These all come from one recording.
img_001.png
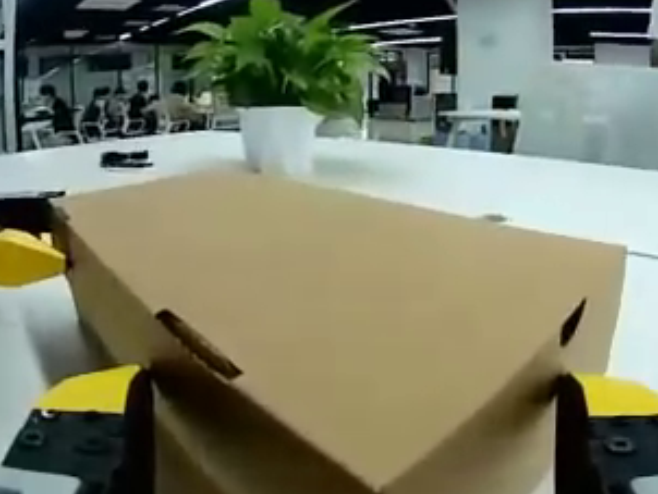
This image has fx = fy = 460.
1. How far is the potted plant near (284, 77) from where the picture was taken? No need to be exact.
About 74 cm
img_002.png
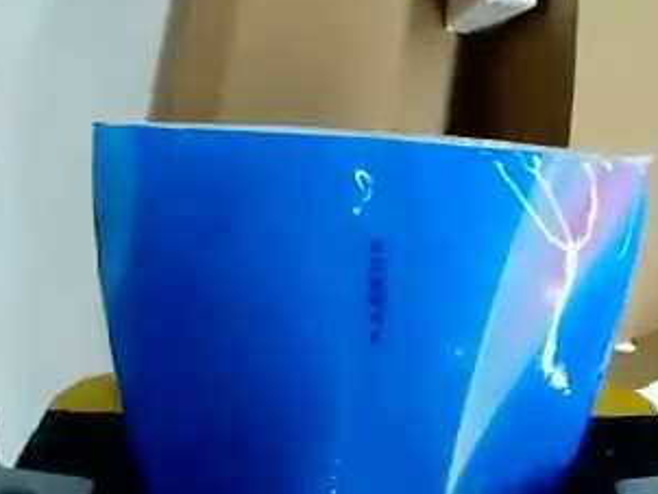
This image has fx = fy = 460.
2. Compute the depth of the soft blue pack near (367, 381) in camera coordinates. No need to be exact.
About 7 cm
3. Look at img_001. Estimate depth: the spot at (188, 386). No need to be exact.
About 11 cm
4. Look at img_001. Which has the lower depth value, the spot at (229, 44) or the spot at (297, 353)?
The spot at (297, 353)
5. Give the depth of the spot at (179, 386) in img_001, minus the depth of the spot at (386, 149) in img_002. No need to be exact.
6 cm
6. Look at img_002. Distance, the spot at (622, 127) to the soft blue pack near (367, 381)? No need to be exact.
About 18 cm
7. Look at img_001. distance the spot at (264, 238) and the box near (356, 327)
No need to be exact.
About 8 cm
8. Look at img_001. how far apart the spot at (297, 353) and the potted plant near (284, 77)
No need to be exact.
About 71 cm
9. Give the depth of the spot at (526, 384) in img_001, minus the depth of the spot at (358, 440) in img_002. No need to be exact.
3 cm
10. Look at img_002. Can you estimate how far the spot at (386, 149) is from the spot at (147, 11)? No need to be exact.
About 22 cm
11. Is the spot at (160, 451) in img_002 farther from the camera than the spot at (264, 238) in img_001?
No
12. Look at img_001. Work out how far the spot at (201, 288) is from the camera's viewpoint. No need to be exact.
About 14 cm
